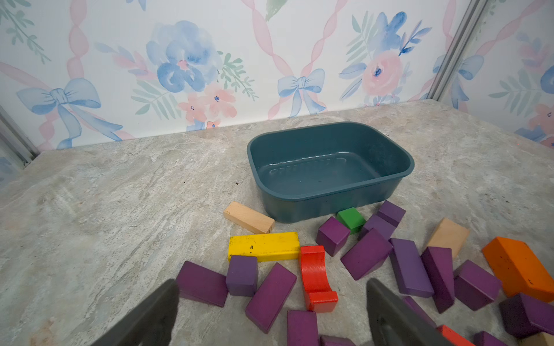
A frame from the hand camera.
Can u tell how long the yellow bar is
[m]
about 0.090 meters
If I'm looking through this camera, how far away is the red arch block in m?
about 0.220 meters
How far back from the lens is the green cube in m?
about 0.274 meters
